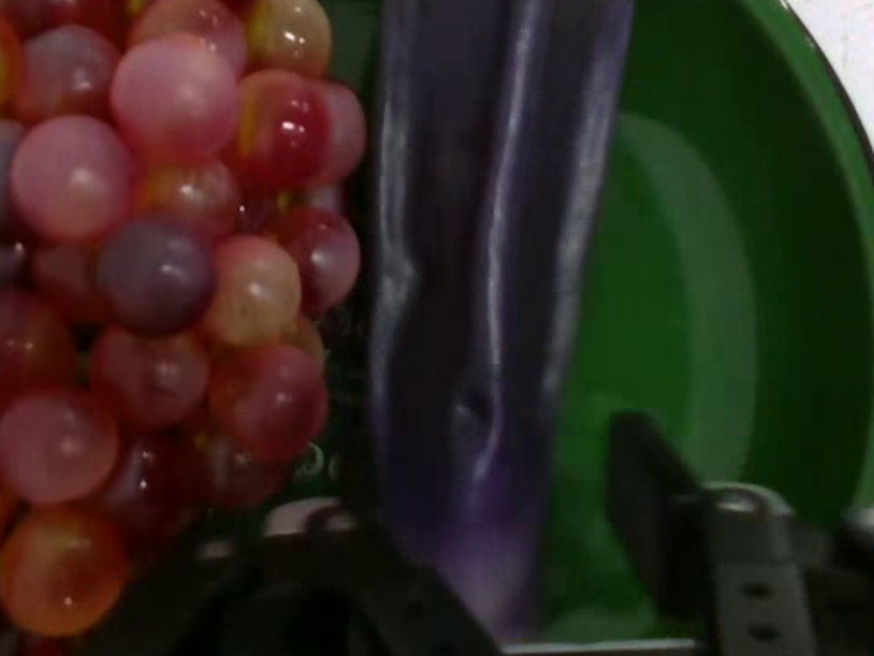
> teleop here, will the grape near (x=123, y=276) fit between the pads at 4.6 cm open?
yes
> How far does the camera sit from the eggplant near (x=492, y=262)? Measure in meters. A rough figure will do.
Around 0.19 m.
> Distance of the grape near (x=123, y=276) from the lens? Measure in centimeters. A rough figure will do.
17 cm or so.
